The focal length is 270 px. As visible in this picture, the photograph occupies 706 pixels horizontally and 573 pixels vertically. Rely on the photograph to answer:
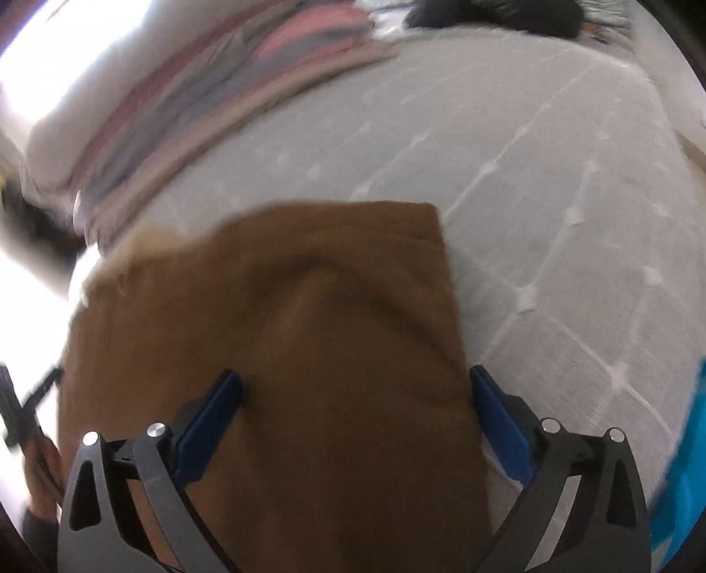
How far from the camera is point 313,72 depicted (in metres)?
0.411

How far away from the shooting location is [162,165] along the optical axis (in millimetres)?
455

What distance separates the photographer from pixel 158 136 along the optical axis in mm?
411

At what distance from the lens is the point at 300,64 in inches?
15.45

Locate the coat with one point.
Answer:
(308, 344)

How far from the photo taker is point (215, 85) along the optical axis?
1.247ft

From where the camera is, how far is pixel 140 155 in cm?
42.2

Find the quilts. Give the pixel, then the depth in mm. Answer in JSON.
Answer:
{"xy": [210, 87], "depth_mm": 380}
